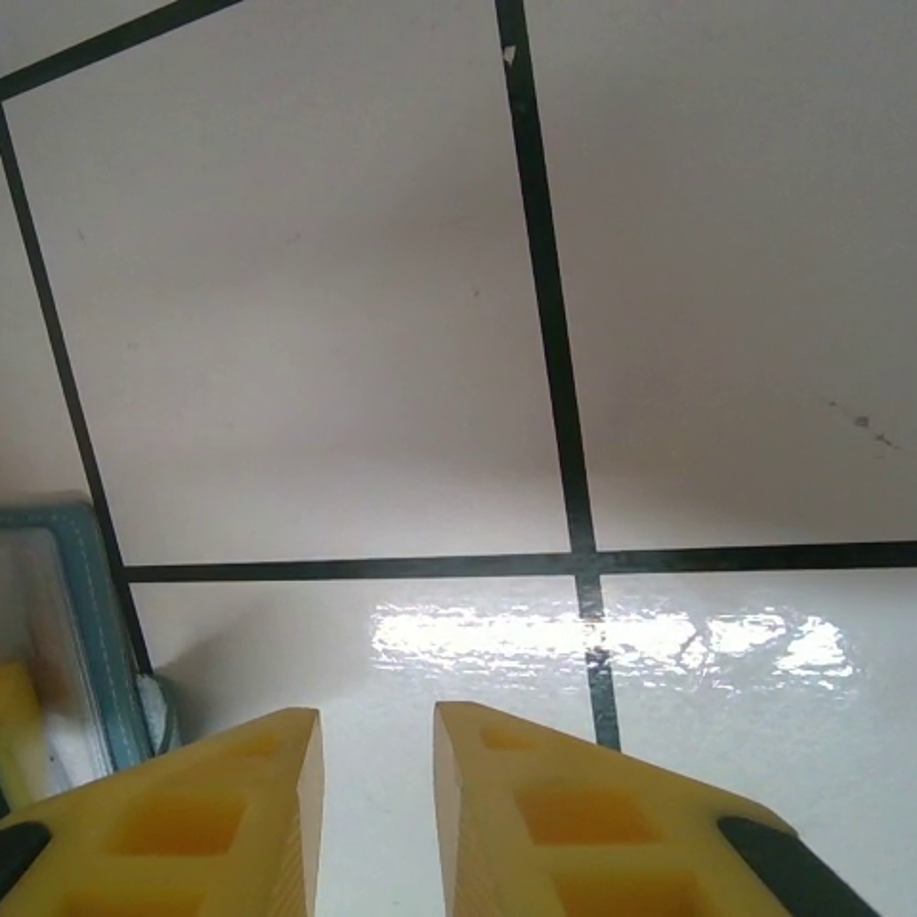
Measured from the fingertips, the card holder seen at (104,574) is 93 millimeters away.
